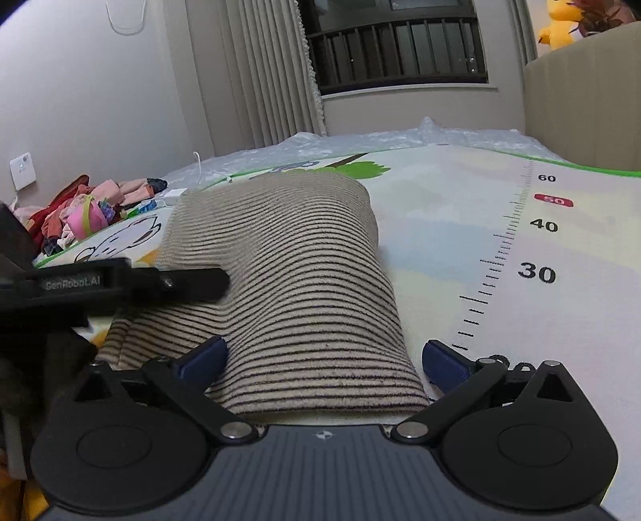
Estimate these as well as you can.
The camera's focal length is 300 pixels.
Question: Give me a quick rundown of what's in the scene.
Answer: A folded striped cloth sits in front of a black gripper on a printed mat that has a numbered scale on it. A pile of mostly pink and red fabric items is at the back left. Behind that are a pale wall, a curtain and a dark window with bars.

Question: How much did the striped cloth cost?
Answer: Can't tell from the photo.

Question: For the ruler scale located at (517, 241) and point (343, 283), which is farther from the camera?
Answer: the ruler scale located at (517, 241)

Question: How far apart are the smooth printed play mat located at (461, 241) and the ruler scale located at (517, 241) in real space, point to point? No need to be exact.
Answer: 2 inches

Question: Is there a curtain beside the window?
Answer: Yes, a light-colored curtain hangs to the left of the window.

